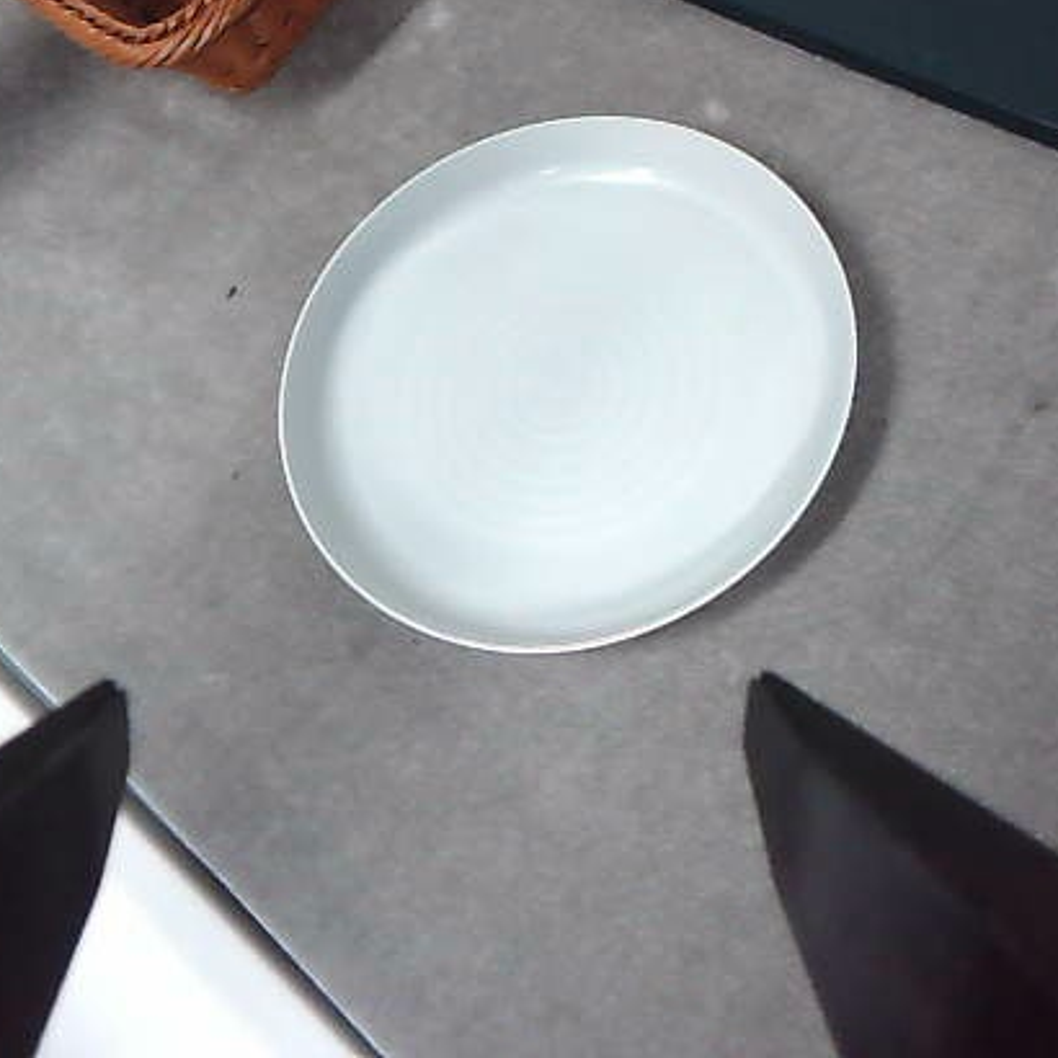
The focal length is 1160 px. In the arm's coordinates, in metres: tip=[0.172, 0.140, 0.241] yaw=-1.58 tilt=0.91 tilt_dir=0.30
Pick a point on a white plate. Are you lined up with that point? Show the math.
White plate: at (574, 359)
Going straight down, the gripper lands at: (740, 918)
Error right in the picture ≈ -0.032 m
Error up in the picture ≈ 0.169 m
Picture right, in the arm's axes = (cos(yaw), sin(yaw)) = (cos(-1.58), sin(-1.58)) = (-0.009, -1.000)
Picture up, in the arm's axes = (-sin(yaw), cos(yaw)) = (1.000, -0.009)
Move = error right × picture right + error up × picture up = -0.032 × (-0.009, -1.000) + 0.169 × (1.000, -0.009) = (0.169, 0.030) m
New position = tip + move = (0.172, 0.140) + (0.169, 0.030) = (0.341, 0.170) m
Length of the move = √(0.169² + 0.030²) = 0.172 m
Lined up (within 0.02 m)? 0.172 ≥ 0.02, so no
